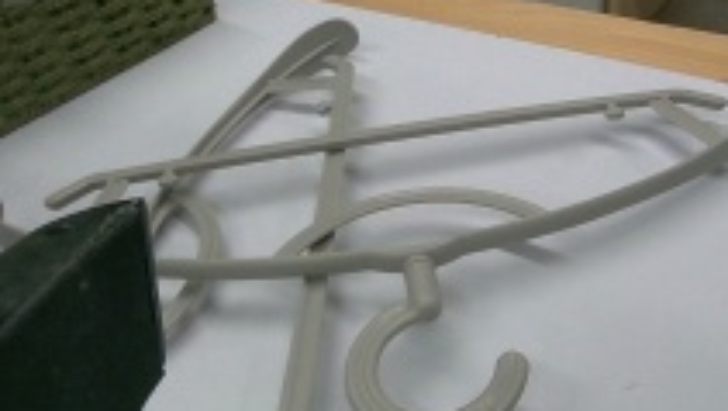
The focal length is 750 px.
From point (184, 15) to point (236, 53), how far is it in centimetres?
5.9

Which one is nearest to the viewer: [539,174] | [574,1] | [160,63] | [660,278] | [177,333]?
[660,278]

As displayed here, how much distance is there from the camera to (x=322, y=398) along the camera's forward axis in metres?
0.288

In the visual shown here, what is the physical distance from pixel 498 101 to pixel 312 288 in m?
0.174

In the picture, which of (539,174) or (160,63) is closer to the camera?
(539,174)

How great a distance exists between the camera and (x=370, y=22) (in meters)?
0.543

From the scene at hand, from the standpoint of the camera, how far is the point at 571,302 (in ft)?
0.986

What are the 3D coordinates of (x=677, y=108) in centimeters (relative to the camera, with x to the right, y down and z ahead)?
(16.7, -5.1, 38.1)

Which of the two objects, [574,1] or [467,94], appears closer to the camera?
[467,94]

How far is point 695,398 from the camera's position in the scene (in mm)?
255

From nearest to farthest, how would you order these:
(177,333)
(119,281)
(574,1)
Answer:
(119,281), (177,333), (574,1)

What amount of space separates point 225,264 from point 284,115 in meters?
0.146

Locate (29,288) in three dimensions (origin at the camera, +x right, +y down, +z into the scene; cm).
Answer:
(-3.1, 0.8, 7.3)

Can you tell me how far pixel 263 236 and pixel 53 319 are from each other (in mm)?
296

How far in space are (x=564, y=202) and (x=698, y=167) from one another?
0.065 metres

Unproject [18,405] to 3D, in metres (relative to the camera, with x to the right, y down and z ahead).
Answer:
(-0.030, 0.017, 0.070)

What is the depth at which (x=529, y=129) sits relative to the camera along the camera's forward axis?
1.317ft

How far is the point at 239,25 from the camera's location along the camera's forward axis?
57.5 centimetres

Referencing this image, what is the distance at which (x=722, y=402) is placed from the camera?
0.252 m

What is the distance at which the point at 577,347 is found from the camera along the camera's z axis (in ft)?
0.927

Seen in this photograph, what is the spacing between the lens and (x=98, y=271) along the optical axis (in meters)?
0.082

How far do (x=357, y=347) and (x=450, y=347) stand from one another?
0.040 metres

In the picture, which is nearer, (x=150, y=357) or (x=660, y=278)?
(x=150, y=357)
